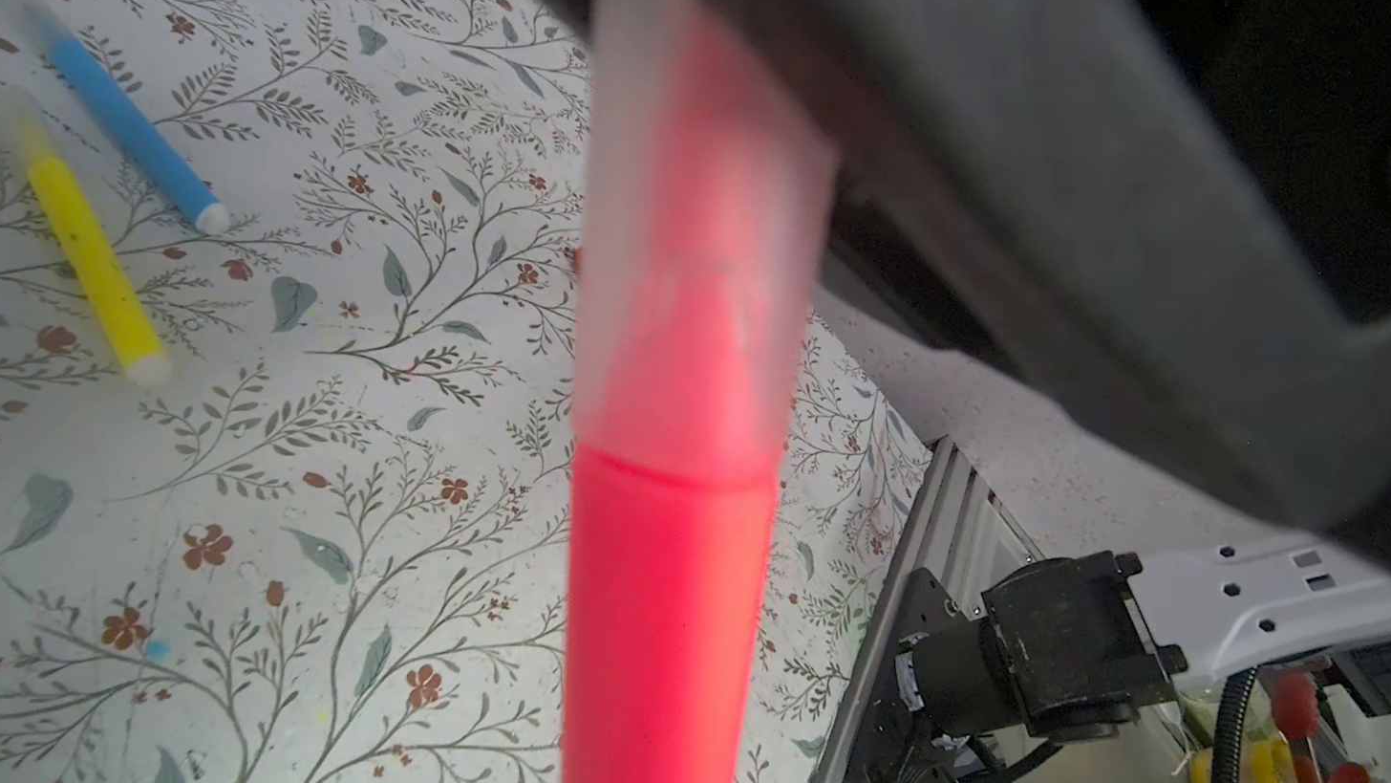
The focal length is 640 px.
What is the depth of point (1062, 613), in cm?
35.0
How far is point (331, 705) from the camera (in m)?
0.244
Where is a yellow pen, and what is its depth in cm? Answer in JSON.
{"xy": [118, 307], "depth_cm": 25.1}
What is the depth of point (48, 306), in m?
0.249
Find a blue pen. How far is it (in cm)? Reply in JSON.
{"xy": [112, 108], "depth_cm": 28.8}
